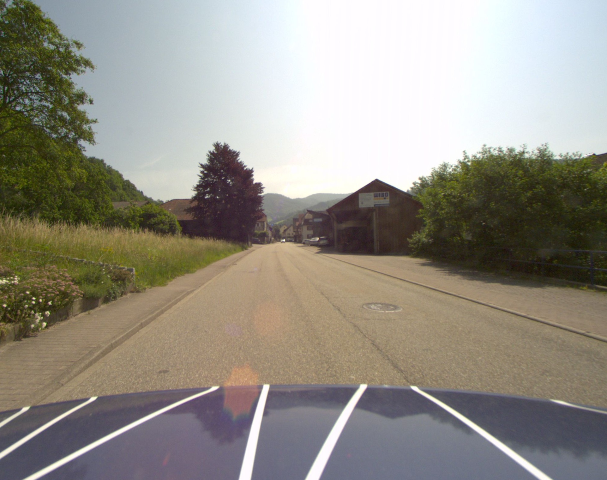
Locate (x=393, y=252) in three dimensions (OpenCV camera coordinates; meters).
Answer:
(8.96, 1.30, 31.26)

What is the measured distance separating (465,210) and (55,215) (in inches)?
932

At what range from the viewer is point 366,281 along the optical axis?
11360 mm

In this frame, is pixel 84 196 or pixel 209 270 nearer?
pixel 209 270

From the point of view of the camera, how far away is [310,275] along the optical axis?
494 inches

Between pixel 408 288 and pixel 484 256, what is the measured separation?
757cm

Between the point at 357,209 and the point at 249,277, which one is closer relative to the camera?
the point at 249,277

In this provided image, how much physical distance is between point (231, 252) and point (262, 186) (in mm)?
15794

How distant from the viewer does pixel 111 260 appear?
9027 mm

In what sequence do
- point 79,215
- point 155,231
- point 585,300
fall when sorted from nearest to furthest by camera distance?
1. point 585,300
2. point 79,215
3. point 155,231

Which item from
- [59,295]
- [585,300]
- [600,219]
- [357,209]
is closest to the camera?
[59,295]

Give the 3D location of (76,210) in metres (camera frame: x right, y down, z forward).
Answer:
(-17.40, -2.22, 19.81)

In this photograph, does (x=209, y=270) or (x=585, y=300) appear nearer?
(x=585, y=300)

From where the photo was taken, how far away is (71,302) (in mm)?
4673

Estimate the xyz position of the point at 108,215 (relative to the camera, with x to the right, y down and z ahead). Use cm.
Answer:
(-1746, -218, 2354)

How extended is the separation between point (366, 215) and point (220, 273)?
27796 millimetres

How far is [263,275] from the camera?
12.8 meters

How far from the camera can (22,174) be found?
8.95 meters

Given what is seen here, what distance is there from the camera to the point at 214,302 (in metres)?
7.49

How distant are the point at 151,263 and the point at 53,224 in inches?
461

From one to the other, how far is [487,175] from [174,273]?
46.6 feet

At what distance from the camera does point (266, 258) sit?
22.7m

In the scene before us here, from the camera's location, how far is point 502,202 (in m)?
13.0
